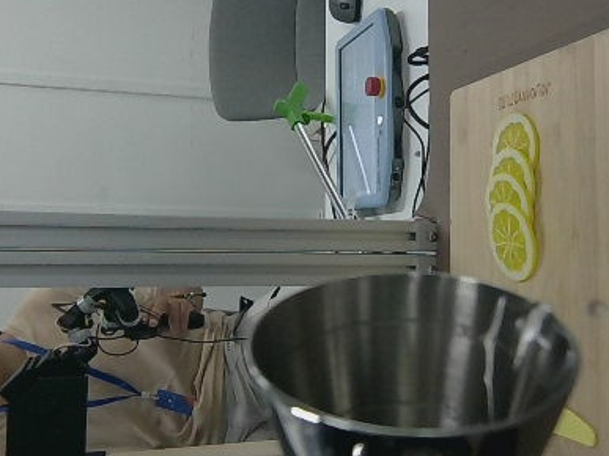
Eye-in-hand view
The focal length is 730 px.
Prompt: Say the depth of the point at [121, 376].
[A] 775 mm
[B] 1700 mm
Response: B

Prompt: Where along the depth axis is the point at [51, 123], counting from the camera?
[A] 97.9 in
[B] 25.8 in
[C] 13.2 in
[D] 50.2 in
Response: A

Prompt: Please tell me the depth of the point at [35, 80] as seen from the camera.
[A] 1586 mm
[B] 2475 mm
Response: B

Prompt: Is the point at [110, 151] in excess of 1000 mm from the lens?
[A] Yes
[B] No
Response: A

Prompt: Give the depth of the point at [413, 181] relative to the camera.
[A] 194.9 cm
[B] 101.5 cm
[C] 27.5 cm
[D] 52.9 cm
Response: B

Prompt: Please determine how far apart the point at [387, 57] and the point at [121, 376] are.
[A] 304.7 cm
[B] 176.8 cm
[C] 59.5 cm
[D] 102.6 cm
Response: D

